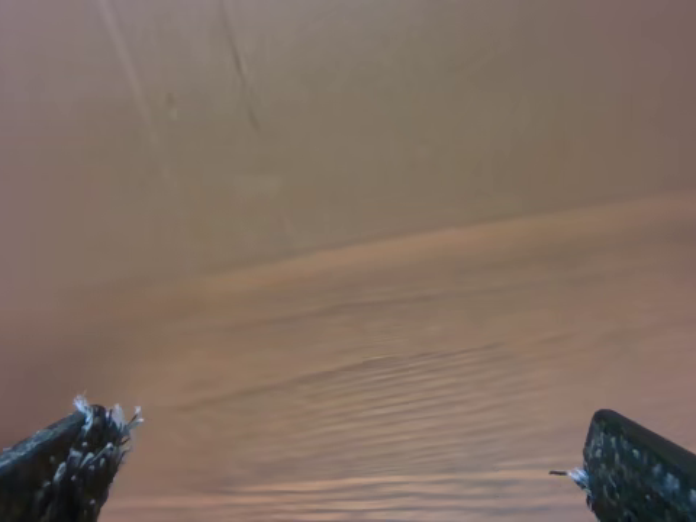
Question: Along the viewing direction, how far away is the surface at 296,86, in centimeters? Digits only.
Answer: 56.0

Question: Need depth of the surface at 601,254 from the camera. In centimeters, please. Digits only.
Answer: 46.9

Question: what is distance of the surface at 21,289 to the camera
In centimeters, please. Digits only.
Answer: 72.6

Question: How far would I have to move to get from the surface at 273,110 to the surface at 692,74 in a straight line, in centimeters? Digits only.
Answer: 48.2

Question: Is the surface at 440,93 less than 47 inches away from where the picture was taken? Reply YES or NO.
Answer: YES

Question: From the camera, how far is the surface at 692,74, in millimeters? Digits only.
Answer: 512

